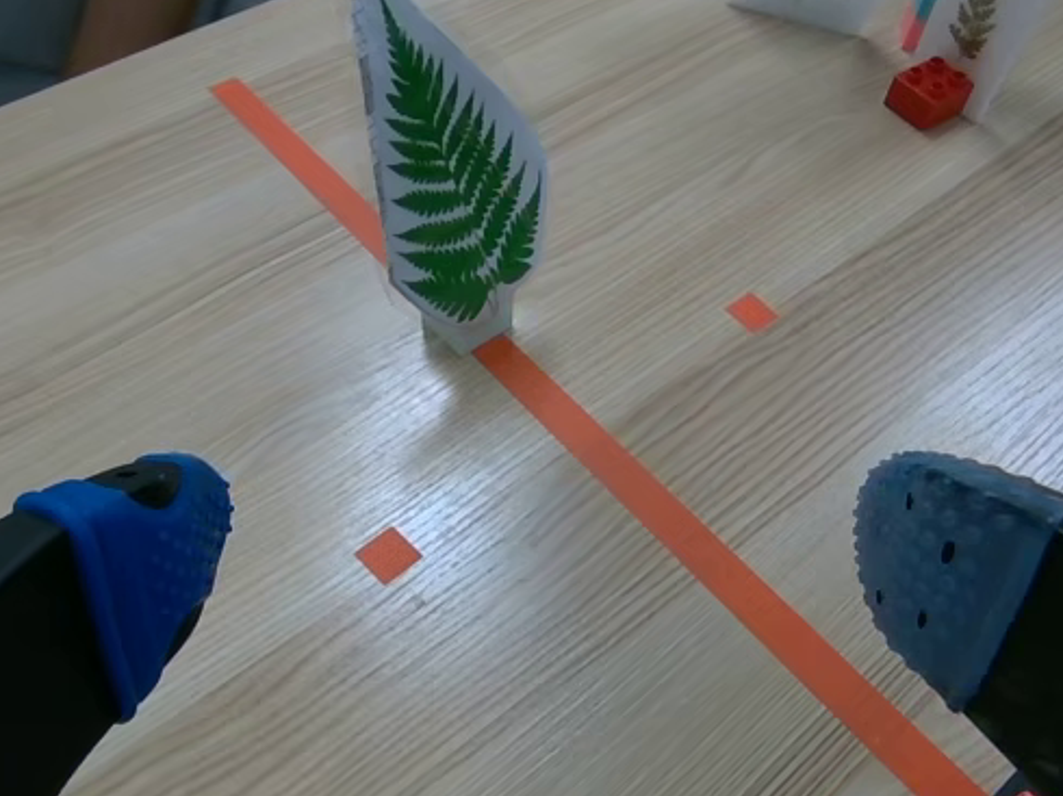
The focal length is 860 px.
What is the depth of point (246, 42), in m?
0.55
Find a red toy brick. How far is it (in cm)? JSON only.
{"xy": [929, 94], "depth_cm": 49.0}
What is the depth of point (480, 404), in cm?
39.2
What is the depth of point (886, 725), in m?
0.31
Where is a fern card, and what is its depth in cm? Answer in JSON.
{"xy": [456, 152], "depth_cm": 33.7}
